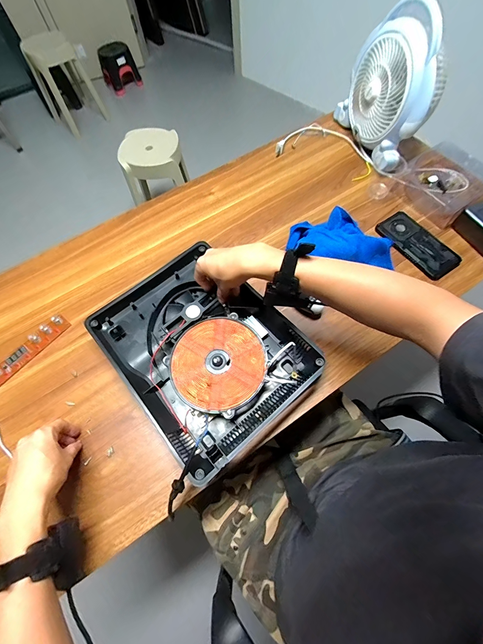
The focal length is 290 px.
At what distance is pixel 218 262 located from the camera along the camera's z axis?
443 mm

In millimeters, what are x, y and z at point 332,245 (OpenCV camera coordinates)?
(171, -144, 550)

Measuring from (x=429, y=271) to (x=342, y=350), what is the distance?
0.829ft

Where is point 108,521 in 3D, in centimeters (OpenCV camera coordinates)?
(-19.7, 29.6, 43.4)

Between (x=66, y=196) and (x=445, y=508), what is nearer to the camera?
(x=445, y=508)

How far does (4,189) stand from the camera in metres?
2.08

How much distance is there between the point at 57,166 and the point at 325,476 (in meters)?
2.47

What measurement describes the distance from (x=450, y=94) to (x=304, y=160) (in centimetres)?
31.4

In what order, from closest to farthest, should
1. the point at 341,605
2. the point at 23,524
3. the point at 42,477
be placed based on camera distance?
1. the point at 341,605
2. the point at 23,524
3. the point at 42,477

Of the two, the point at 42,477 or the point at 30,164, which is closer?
the point at 42,477

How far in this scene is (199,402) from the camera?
1.480ft

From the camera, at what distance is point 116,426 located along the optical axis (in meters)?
0.49

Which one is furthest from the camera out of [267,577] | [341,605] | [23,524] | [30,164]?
[30,164]

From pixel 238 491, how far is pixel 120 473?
9.49 inches

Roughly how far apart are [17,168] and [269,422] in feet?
8.41

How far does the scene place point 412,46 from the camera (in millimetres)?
590

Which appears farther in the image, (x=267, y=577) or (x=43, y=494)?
(x=267, y=577)

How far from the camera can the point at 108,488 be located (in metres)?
0.45

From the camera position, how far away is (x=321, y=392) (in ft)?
1.66

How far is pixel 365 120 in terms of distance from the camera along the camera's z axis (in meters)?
0.72

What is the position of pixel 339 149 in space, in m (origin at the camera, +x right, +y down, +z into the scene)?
(0.261, -0.459, 0.775)

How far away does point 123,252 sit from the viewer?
0.65 m

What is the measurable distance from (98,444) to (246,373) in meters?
0.27
